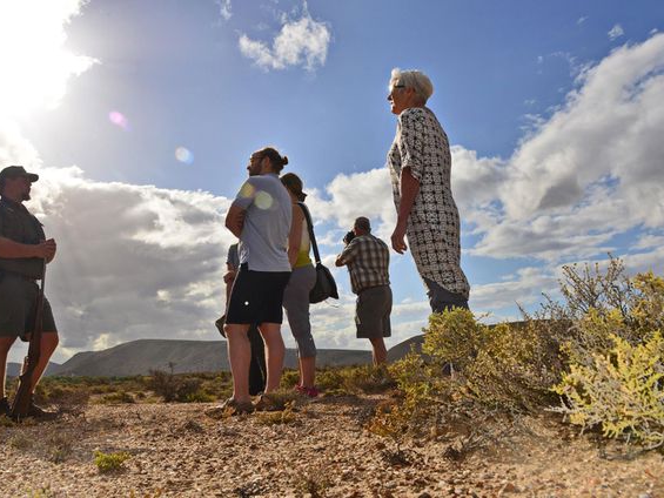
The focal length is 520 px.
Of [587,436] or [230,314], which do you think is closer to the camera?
[587,436]

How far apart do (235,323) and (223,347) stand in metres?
50.4

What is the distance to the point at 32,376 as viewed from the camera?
4888 mm

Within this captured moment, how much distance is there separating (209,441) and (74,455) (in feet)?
2.87

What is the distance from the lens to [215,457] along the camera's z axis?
122 inches

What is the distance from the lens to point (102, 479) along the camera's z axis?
2726 mm

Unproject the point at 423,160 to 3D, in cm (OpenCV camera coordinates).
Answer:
(71, -69, 412)

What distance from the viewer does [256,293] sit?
4594mm

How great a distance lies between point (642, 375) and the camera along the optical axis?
1.88 metres

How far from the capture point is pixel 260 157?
509 centimetres

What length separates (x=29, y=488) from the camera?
2.63m

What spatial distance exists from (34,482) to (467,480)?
226cm

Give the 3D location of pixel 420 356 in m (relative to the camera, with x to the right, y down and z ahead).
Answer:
(0.55, 0.67, 3.32)

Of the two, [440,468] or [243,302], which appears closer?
[440,468]

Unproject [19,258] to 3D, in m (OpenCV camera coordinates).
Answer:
(-3.19, 0.10, 5.13)

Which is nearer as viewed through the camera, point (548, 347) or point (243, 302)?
point (548, 347)

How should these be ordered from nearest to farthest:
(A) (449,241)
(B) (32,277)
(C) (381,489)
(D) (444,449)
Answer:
(C) (381,489) < (D) (444,449) < (A) (449,241) < (B) (32,277)

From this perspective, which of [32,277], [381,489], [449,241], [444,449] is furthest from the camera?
[32,277]

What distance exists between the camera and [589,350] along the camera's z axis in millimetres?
2533

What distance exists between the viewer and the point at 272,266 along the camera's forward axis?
15.3 feet

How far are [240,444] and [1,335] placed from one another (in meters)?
3.00

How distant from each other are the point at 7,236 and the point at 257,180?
8.83 ft

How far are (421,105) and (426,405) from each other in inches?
99.4
